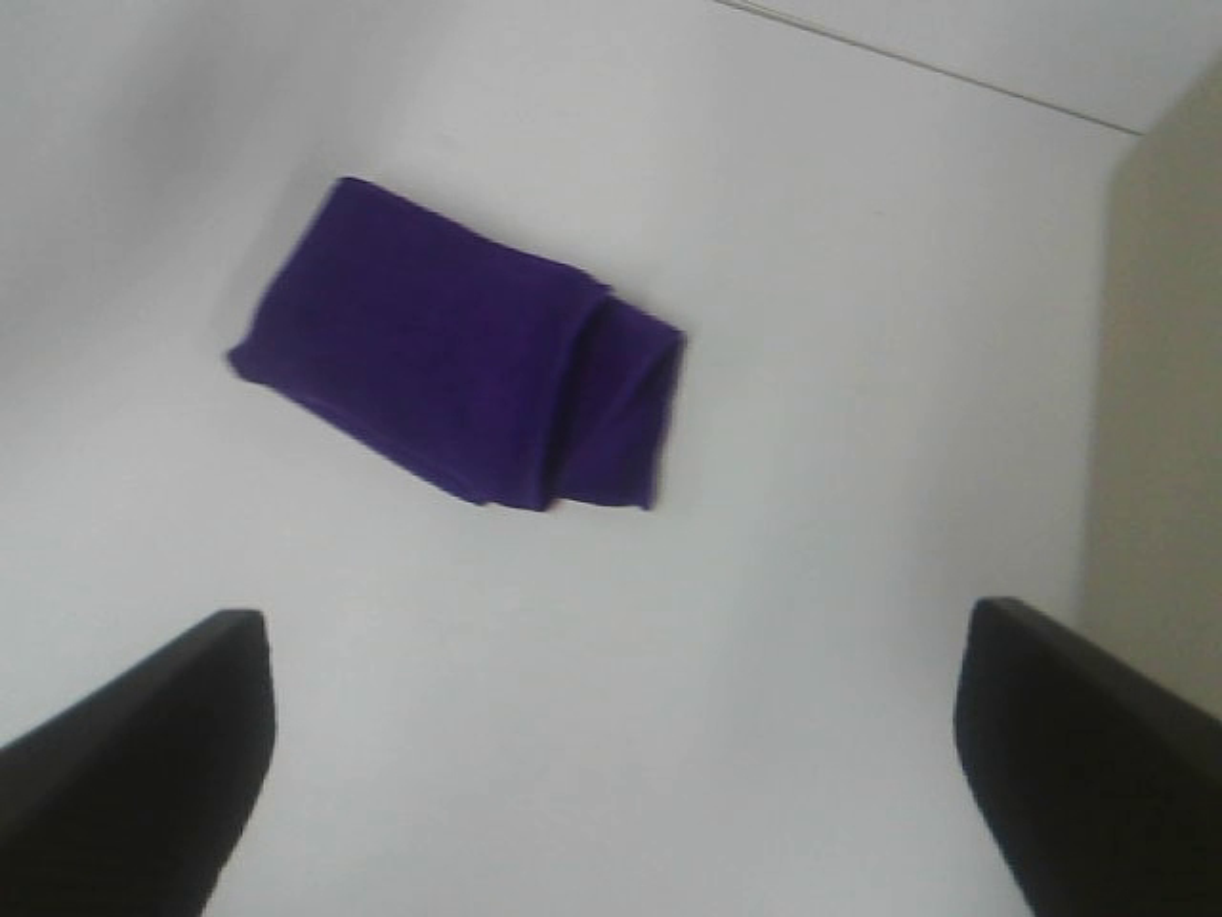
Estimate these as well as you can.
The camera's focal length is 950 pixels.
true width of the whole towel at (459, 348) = 12 cm
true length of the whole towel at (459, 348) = 20 cm
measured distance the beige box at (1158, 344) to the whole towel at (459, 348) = 31 cm
